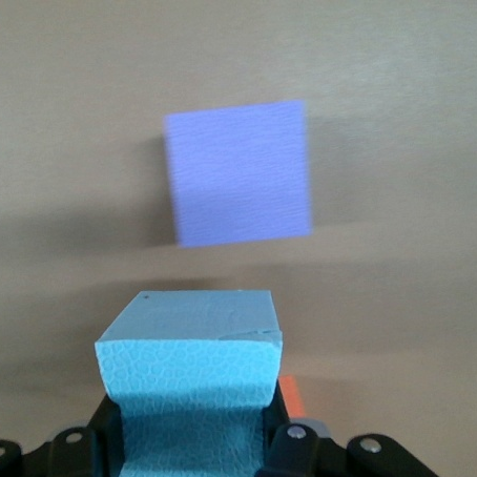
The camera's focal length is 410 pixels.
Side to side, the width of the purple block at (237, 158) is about 2.2 inches.
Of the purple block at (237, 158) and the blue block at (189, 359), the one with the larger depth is the purple block.
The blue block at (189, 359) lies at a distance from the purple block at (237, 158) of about 3.3 inches.
